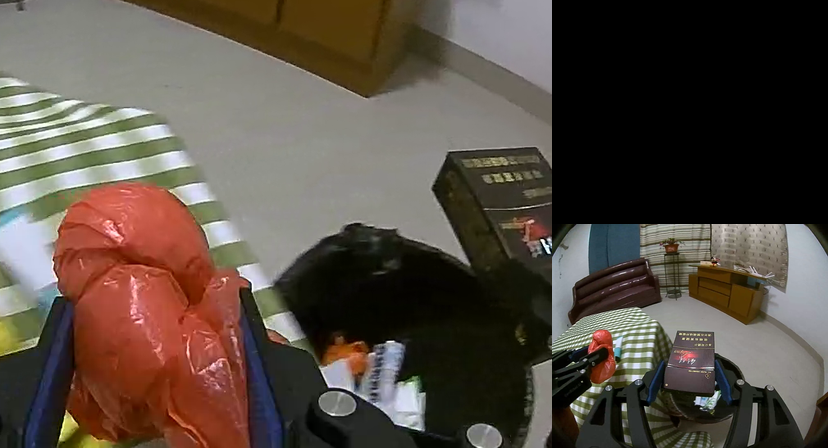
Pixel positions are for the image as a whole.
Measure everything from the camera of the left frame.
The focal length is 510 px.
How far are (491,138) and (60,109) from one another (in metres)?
1.515

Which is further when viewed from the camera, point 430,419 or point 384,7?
point 384,7

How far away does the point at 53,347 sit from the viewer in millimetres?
88

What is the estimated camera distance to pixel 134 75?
142.7 cm

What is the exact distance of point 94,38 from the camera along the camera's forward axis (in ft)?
5.123

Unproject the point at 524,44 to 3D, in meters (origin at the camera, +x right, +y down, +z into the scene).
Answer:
(0.963, -0.623, 1.634)

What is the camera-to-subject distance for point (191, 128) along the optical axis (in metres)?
1.284

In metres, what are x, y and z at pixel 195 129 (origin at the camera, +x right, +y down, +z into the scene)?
(-0.206, -0.246, 1.287)

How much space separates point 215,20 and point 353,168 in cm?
77.2

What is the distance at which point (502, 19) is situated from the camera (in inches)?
64.07

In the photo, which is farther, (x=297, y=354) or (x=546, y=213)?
(x=546, y=213)

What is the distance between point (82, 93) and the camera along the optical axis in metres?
1.315

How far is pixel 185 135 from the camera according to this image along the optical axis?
1261 millimetres

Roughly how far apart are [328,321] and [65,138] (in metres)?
0.262

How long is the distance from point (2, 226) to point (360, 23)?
1.375 meters

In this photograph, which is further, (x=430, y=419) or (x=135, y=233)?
(x=430, y=419)

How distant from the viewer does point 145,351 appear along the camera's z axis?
0.322ft
